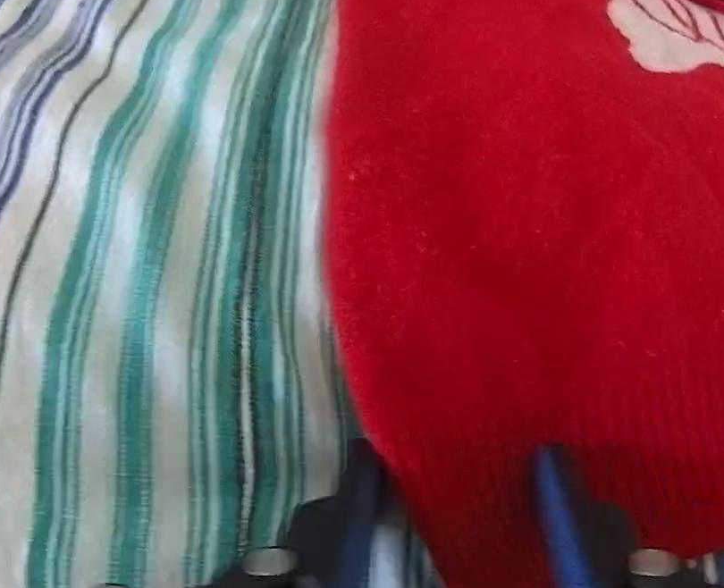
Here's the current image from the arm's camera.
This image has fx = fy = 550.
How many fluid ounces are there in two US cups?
There are 16 US fluid ounces in two US cups.
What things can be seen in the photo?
A red knitted garment, a striped cloth and two gripper fingers.
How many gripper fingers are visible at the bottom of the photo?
Two.
If you measured from the camera, would the striped bed cover at pixel (61, 172) or the surface at (352, 41) be closer?
striped bed cover at pixel (61, 172)
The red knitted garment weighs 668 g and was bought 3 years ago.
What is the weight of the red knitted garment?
The red knitted garment weighs 668 g.
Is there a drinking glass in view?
No, there isn't.
